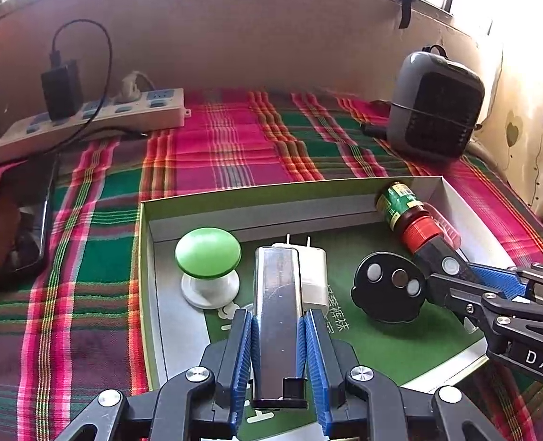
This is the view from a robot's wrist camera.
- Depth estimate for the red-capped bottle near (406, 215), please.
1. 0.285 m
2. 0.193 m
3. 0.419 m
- 2
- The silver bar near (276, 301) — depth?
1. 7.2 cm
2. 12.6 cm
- 2
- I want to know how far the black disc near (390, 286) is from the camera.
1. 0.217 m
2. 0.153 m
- 2
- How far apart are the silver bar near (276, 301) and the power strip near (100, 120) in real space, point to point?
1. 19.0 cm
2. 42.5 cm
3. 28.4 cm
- 3
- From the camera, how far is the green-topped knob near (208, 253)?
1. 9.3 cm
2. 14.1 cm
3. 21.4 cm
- 2
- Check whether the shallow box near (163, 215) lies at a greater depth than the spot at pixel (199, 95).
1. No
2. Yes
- 1
